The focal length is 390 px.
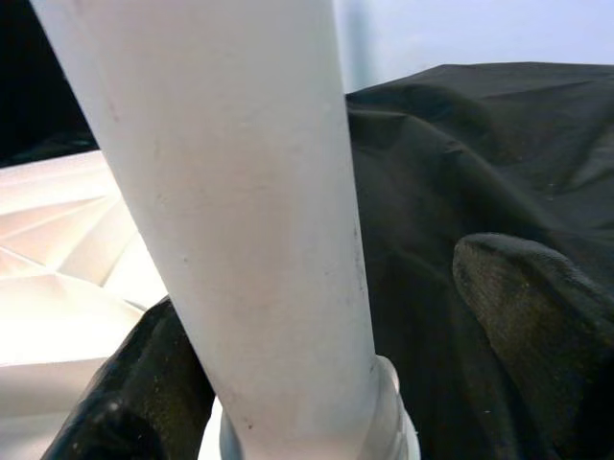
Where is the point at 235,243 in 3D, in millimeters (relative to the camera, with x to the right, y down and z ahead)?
(-10, 3, 54)

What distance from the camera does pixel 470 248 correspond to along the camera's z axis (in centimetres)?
9.5

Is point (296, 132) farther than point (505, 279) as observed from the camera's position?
No

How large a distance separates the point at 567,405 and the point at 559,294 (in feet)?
0.059

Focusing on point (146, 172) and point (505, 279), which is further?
point (505, 279)

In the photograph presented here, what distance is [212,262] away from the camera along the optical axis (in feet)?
0.182

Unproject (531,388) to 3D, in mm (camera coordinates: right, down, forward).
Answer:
(42, 30, 72)

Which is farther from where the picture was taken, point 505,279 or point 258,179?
point 505,279

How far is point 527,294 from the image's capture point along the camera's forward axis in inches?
2.83

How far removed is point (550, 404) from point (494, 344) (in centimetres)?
1.8

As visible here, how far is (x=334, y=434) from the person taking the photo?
0.072 meters

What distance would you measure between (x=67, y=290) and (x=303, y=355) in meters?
0.224

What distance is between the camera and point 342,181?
0.193ft

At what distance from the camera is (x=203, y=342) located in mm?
64

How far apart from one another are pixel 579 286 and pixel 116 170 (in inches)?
3.05

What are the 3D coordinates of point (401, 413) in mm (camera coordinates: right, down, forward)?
(21, 41, 85)

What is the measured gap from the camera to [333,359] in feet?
0.211

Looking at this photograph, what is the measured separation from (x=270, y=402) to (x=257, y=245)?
0.098ft

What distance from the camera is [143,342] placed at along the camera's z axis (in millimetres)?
66

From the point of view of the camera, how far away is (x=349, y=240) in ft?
0.204
